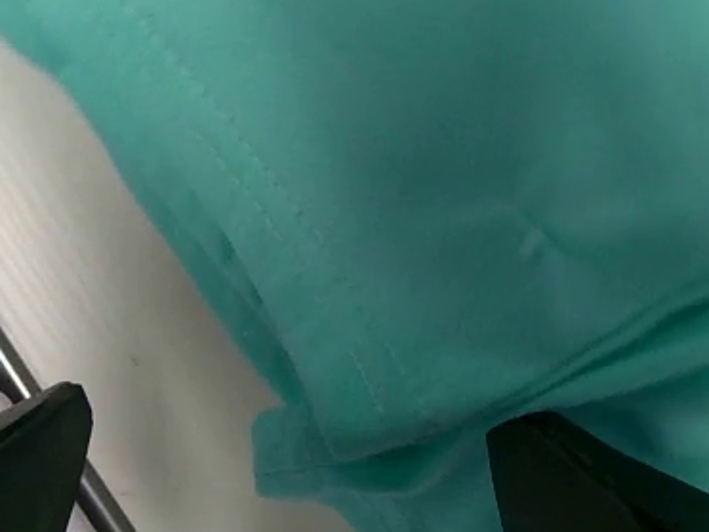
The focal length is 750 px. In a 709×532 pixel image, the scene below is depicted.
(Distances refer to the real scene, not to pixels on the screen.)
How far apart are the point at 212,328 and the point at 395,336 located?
44 millimetres

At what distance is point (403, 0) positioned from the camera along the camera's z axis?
126 mm

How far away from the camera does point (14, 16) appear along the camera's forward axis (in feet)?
0.496

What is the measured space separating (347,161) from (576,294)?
1.87 inches

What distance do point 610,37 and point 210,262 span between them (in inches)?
3.45

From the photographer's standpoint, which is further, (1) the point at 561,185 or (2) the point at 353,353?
(2) the point at 353,353

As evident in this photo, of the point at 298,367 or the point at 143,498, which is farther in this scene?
the point at 143,498

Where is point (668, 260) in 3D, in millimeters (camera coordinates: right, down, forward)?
(51, -1, 125)

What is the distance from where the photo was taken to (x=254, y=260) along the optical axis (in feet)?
0.501

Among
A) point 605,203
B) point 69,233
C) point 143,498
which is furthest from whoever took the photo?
point 143,498

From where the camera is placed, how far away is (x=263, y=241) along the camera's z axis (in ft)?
0.495

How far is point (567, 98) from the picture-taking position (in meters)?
0.123

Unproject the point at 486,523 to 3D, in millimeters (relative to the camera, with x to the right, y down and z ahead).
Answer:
(28, 55, 157)

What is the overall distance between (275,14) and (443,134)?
37 millimetres

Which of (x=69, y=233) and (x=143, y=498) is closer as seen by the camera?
(x=69, y=233)

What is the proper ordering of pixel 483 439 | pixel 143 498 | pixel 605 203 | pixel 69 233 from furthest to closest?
pixel 143 498 → pixel 69 233 → pixel 483 439 → pixel 605 203

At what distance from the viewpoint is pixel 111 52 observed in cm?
14.7

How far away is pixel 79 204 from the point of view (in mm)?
165

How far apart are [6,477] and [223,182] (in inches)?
2.76

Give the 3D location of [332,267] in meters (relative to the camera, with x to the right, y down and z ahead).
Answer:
(-0.004, 0.001, 0.148)

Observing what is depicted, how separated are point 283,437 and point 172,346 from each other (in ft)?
0.110

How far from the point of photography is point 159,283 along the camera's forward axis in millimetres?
166

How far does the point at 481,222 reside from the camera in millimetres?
136
